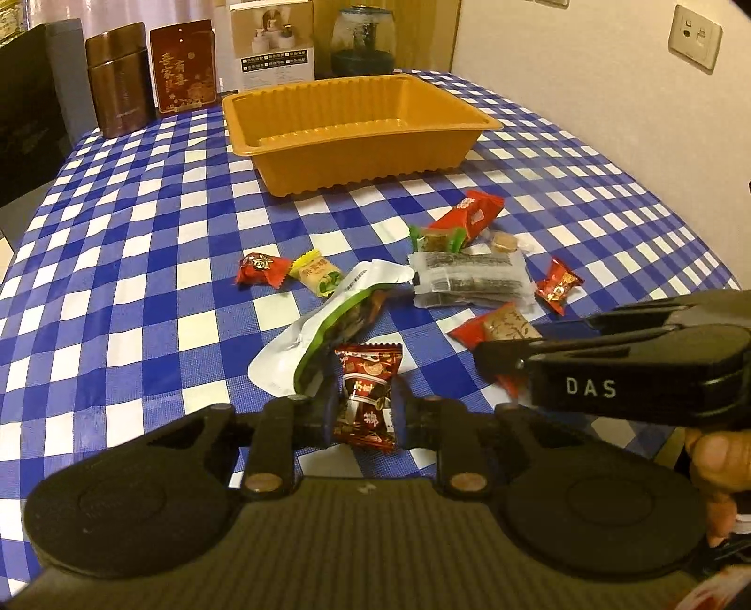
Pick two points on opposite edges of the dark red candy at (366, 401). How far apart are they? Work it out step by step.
Real span ≈ 4.9 cm
Opposite edges: (363, 447), (370, 343)
Span in pixels = sqrt((370 - 363)^2 + (447 - 343)^2) = 104 px
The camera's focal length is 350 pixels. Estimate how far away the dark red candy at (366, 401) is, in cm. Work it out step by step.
Distance from the camera = focal length * real span / span in pixels = 350 * 4.9 / 104 = 16.5 cm
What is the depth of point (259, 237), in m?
0.280
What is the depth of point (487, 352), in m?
0.179
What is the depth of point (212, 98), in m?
0.504
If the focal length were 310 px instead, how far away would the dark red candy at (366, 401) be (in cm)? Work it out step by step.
Distance from the camera = focal length * real span / span in pixels = 310 * 4.9 / 104 = 14.6 cm
